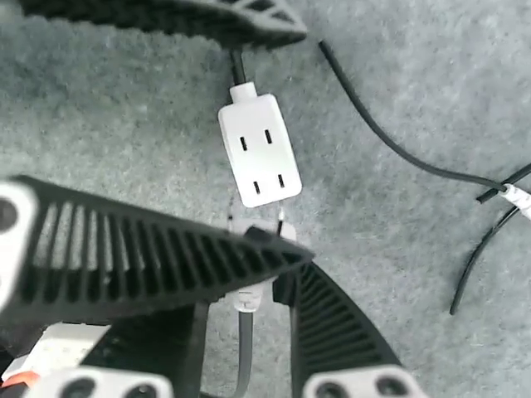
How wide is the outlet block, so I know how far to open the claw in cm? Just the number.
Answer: 2.9
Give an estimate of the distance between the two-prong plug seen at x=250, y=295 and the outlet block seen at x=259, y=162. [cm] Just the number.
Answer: 7.5
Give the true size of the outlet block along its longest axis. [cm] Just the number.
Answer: 5.6
